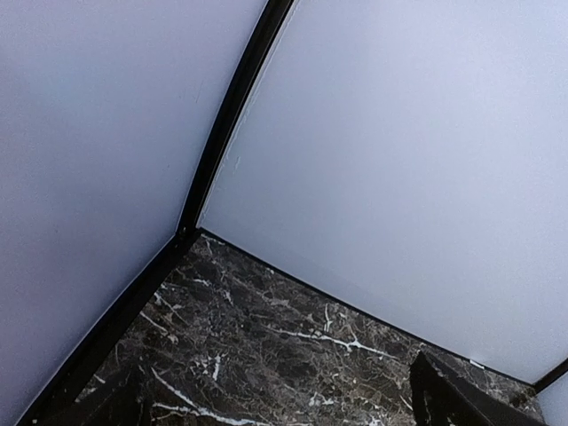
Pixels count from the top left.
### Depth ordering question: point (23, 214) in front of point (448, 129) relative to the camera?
Yes.

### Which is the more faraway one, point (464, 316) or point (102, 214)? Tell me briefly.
Point (464, 316) sits farther back.

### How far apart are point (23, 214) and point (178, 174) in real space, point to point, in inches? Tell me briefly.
About 11.8 in apart.

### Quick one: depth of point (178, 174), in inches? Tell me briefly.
Looks like 17.5 in.

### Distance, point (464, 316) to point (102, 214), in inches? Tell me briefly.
Just about 28.5 in.

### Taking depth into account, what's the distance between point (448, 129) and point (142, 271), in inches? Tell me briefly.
~21.8 in

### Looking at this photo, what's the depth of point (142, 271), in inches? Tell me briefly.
Roughly 17.9 in from the viewpoint.

